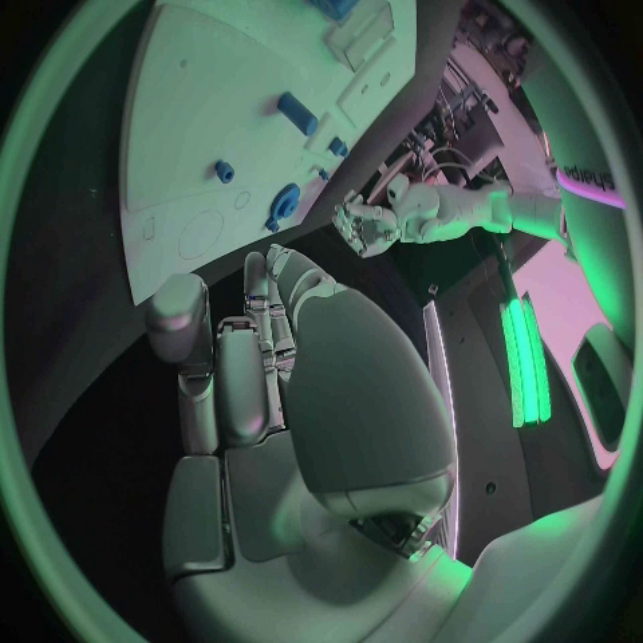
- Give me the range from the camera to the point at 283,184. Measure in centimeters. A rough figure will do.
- about 24 centimeters
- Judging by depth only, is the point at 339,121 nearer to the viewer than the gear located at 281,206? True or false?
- true
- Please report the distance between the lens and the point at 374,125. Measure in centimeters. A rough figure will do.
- about 29 centimeters
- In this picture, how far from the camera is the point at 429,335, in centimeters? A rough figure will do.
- about 277 centimeters
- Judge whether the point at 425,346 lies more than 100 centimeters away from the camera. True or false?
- true
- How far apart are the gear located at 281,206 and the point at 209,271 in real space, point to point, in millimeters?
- about 155 millimeters
